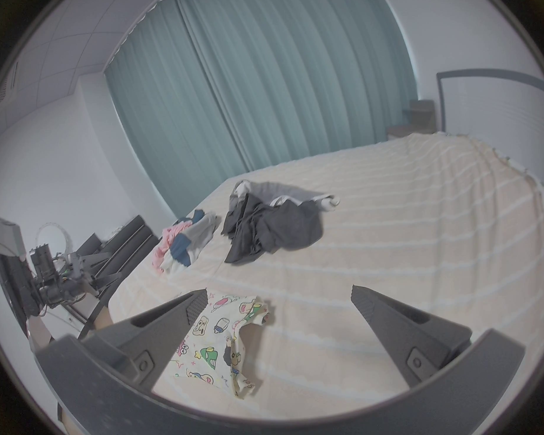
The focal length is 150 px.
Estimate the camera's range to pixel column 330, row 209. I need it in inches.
~19.4in
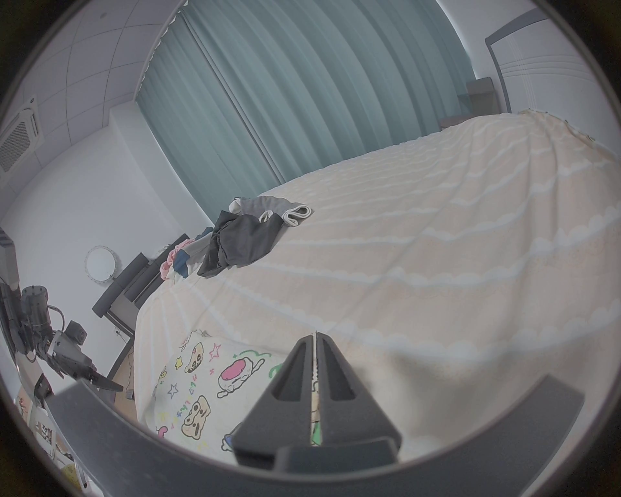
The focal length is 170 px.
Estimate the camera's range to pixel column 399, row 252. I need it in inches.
~8.4in
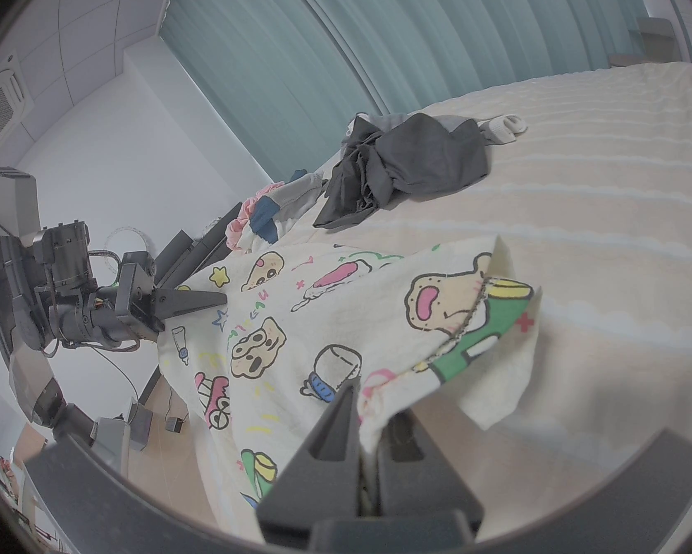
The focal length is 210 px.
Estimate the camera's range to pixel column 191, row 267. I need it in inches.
~72.4in
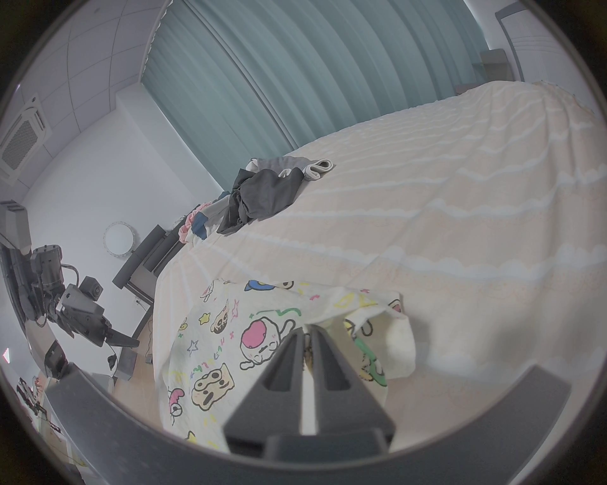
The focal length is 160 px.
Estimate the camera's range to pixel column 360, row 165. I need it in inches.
~14.4in
